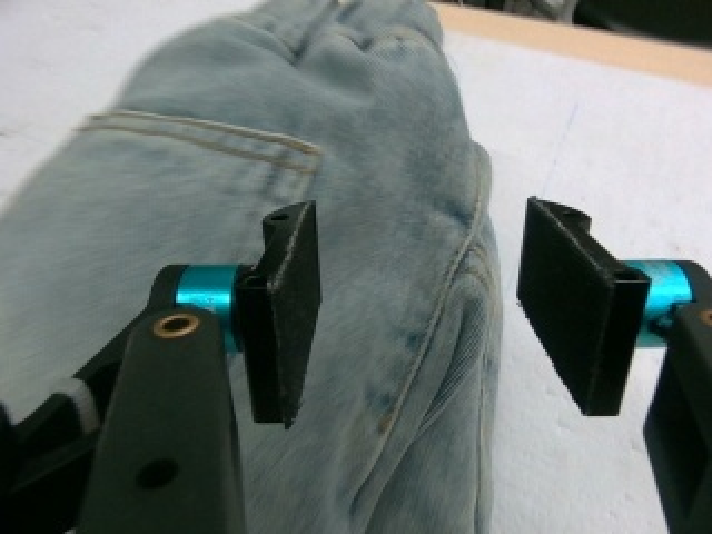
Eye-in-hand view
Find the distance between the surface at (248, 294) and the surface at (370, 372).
3.2 inches or so.

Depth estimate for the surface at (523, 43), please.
12.7 inches, roughly.

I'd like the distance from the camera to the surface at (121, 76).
12.7 inches.

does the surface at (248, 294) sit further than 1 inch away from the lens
yes

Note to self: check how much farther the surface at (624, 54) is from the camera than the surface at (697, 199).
3.5 inches farther.

